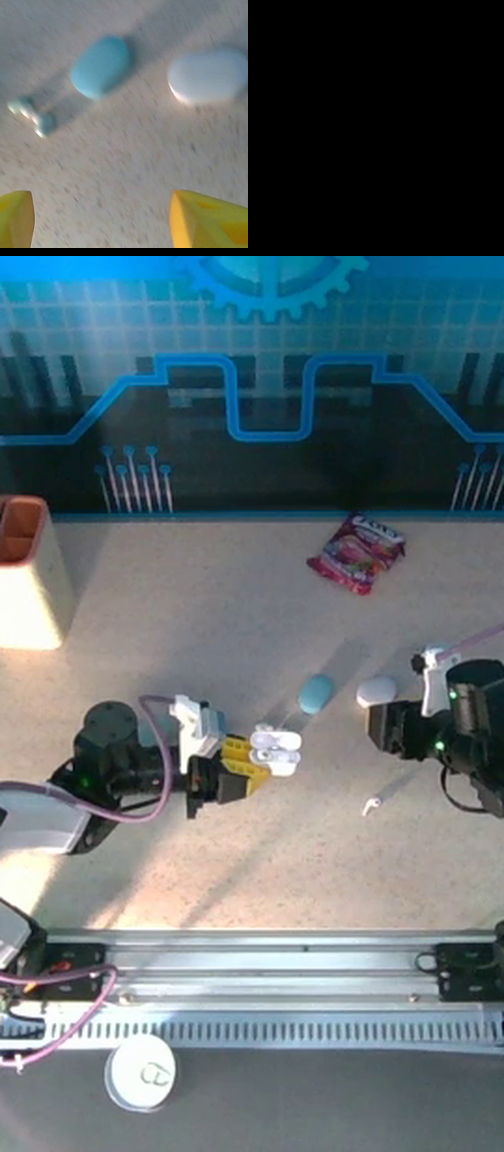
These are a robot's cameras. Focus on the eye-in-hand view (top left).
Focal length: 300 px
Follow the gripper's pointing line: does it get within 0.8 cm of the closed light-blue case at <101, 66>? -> no
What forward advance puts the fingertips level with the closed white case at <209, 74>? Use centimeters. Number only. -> 14
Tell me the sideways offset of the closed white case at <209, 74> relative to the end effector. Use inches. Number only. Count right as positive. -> 3
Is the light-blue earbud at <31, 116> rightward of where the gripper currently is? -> no
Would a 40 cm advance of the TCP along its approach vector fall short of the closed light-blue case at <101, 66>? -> no
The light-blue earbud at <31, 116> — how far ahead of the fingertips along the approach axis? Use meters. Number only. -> 0.18
